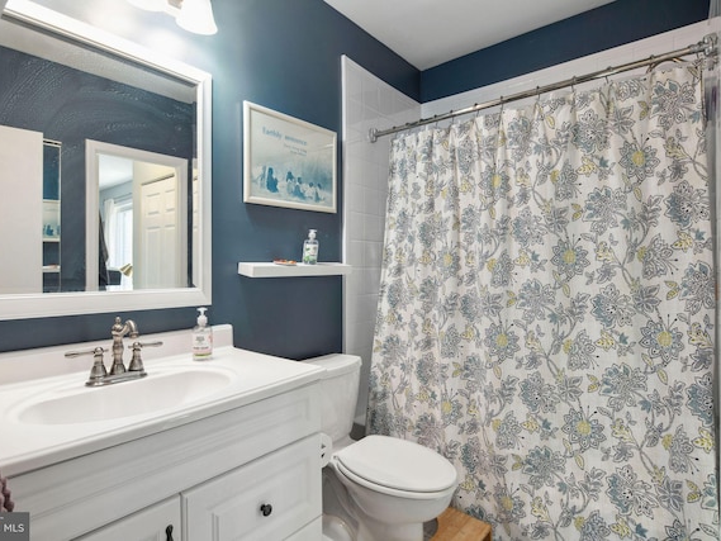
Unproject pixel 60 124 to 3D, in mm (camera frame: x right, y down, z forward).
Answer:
(-844, -409, 1106)

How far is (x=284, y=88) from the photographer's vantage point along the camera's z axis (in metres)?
1.74

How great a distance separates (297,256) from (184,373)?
0.75m

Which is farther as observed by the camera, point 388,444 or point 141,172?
point 388,444

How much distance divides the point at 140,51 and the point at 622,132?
5.57 feet

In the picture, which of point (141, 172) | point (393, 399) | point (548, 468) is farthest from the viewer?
point (393, 399)

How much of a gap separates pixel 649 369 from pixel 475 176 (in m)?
1.00

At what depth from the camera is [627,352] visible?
1.49 meters

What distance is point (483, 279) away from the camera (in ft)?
5.89

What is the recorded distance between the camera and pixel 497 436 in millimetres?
1731

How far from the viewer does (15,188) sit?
3.37 feet

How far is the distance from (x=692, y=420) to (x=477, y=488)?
85cm

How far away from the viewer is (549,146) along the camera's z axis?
5.44 feet

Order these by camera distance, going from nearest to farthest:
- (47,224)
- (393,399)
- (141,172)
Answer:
1. (47,224)
2. (141,172)
3. (393,399)

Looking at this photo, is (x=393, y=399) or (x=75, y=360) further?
(x=393, y=399)

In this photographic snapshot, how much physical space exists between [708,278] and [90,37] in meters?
2.06

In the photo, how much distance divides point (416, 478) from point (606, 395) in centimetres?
77

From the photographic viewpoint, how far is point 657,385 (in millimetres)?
1437

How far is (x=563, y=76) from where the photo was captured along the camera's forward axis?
2154 millimetres

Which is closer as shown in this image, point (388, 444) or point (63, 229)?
point (63, 229)

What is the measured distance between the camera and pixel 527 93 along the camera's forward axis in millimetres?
1728

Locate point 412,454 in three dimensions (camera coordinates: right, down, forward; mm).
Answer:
(205, 731, 1614)

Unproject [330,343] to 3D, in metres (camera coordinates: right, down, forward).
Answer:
(-0.15, 0.36, 1.99)
